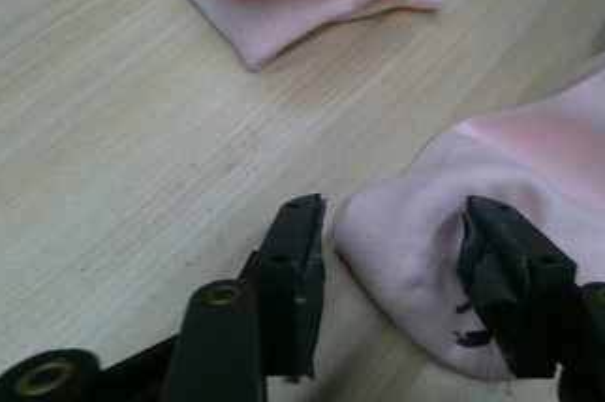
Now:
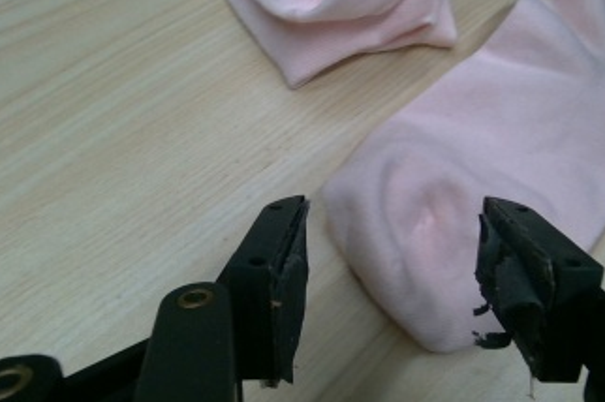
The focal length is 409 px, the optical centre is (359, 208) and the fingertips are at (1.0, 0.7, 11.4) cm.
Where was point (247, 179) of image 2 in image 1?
[207, 187]
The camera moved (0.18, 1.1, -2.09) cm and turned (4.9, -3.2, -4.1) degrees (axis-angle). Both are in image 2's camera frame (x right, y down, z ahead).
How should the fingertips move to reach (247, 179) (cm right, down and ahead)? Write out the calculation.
Same point in image 1: (207, 187)
Lens distortion: small
Without the rotation = (207, 187) rotated by (-4.9, 3.2, 4.1) degrees = (233, 212)
Parallax in y = 212 - 179 = 33 px
Pixels from centre = 212 - 208 = 4 px
Depth = (focal length * move down - pixels from centre * move ahead) / parallax = (409 * 1.1 - 4 * (-2.09)) / 33 = (449.9 - (-8.36)) / 33 = 458.26 / 33 = 13.9 cm
Right of the camera = (x - centre x) * depth / focal length = (247 - 359) * 13.9 / 409 = -3.8 cm
Down from the camera = (y - centre y) * depth / focal length = (179 - 208) * 13.9 / 409 = -1.0 cm
Offset = (right, down, depth) - fingertips = (-3.8, -1.0, 13.9) - (1.0, 0.7, 11.4) = (-4.8, -1.7, 2.5) cm
Is that point where the fingertips would close? no
